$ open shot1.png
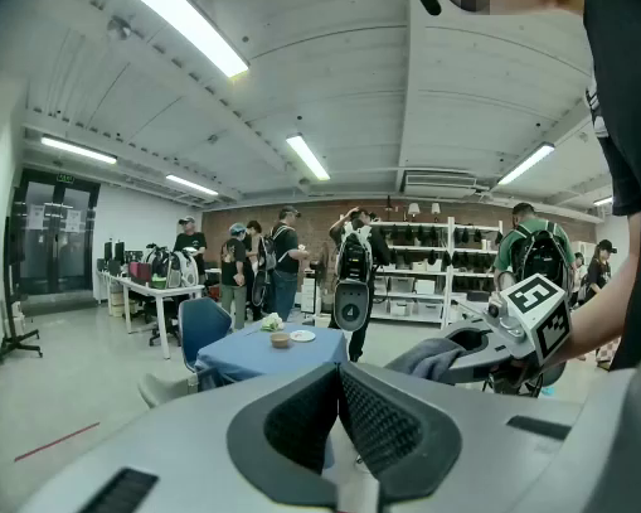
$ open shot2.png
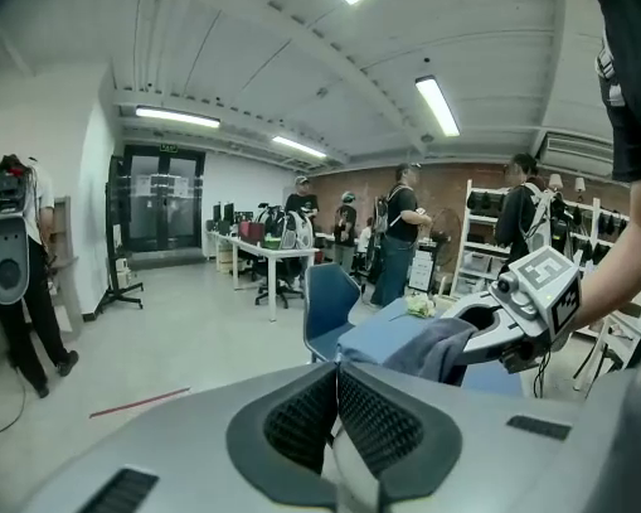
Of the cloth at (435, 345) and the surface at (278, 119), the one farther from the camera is the surface at (278, 119).
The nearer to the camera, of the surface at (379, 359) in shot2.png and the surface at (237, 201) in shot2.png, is the surface at (379, 359) in shot2.png.
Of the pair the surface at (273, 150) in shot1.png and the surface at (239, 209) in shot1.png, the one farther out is the surface at (239, 209) in shot1.png.
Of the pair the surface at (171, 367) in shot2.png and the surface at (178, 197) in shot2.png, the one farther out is the surface at (178, 197) in shot2.png.
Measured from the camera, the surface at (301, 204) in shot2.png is 9.2 feet away.
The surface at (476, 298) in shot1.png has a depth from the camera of 5.5 feet.
